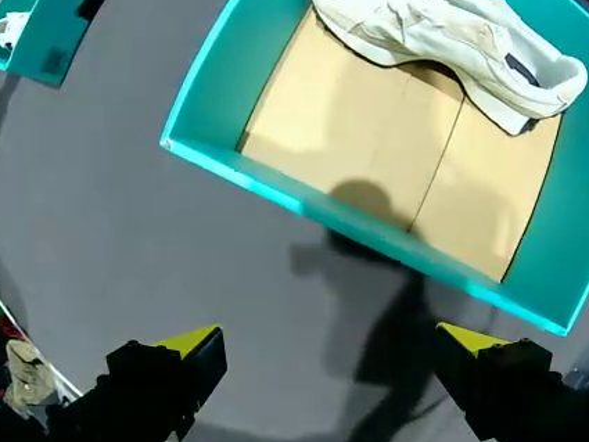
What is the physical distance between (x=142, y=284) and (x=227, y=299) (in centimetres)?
13.7

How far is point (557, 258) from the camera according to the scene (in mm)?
203

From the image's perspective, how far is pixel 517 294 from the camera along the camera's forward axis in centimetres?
22.9

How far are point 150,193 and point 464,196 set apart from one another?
1.254 feet

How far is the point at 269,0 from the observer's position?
0.676 ft

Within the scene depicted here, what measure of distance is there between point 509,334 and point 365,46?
0.405 m

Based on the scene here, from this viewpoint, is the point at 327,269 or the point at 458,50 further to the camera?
the point at 327,269

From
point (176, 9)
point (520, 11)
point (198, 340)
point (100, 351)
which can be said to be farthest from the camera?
point (100, 351)

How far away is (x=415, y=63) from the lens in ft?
0.904

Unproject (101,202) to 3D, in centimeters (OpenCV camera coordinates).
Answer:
(-28.8, -2.7, 36.9)

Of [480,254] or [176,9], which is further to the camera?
[176,9]

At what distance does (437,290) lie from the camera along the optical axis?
308mm

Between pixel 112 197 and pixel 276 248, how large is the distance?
252 mm

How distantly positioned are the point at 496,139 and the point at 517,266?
0.153 metres

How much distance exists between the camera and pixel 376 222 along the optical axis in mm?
256

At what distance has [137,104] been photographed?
342mm

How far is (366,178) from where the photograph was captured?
0.302 metres

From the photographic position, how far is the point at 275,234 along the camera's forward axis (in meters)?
0.331

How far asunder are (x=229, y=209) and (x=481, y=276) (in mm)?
283

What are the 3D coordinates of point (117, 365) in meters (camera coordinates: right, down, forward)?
(-0.054, 0.042, 0.068)

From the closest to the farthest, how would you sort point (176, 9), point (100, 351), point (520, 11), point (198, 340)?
point (198, 340), point (520, 11), point (176, 9), point (100, 351)

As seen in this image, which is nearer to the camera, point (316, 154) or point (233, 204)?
point (316, 154)

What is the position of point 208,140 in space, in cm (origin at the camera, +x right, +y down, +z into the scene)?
(-7.8, -7.1, 24.9)
